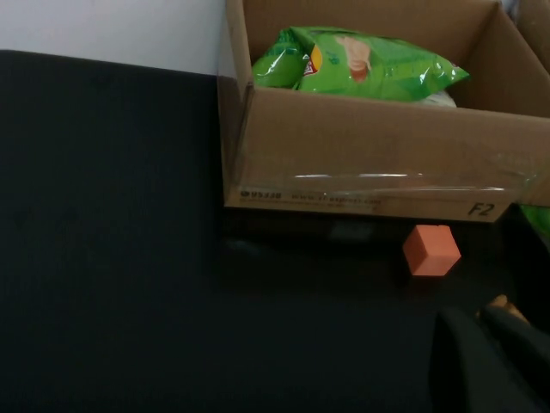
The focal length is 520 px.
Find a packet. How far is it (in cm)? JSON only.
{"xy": [333, 60], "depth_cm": 45.5}
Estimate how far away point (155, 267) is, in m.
0.461
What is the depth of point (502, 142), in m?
0.475
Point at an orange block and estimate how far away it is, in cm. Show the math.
Position in the image: (430, 249)
Edge pixels: (403, 250), (458, 250)
Size in pixels = 458 - 403 = 55 px
Real size ≈ 5.3 cm
Depth = focal length × real size / size in pixels = 520 × 5.3 / 55 = 50.1 cm
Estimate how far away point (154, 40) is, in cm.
62.5
